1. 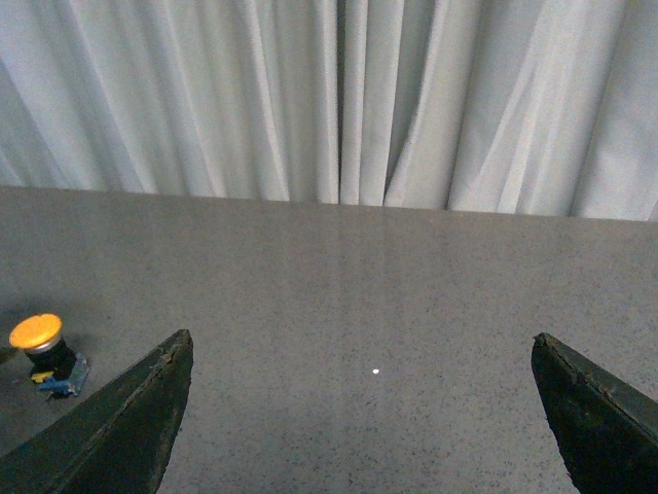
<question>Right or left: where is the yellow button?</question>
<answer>left</answer>
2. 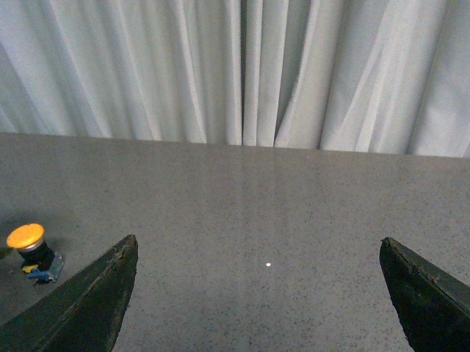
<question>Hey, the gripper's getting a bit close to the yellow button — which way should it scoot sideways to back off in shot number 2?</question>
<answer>right</answer>
